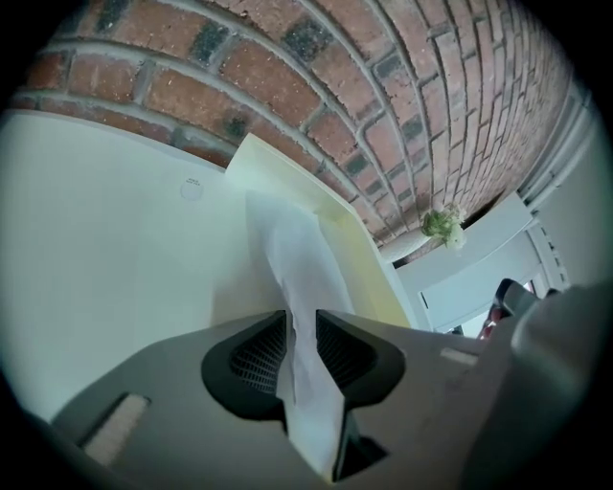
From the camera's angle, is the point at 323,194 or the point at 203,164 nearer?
the point at 203,164

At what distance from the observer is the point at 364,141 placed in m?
0.179

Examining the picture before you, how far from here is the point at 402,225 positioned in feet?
1.596

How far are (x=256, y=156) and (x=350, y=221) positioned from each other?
0.541ft

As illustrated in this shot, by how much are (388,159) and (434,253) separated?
1.125 metres

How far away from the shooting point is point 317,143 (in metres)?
0.170

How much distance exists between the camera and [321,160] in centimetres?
19.6

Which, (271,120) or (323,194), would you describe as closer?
(271,120)

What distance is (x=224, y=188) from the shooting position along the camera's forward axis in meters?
0.140

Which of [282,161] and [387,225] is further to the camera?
[387,225]

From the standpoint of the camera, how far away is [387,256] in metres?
0.491

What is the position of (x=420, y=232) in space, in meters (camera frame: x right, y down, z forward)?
(0.395, -0.037, 0.413)

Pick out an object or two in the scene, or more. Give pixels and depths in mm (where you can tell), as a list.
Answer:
- sheet (287, 258)
- folder (354, 250): 213 mm

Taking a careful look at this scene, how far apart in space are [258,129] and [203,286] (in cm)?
17.0

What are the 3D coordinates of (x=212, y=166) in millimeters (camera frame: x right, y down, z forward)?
(-107, -90, 140)

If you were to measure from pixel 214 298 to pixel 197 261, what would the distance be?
0.093 ft

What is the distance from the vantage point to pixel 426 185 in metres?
0.303

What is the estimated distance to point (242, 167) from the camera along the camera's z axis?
0.140 m
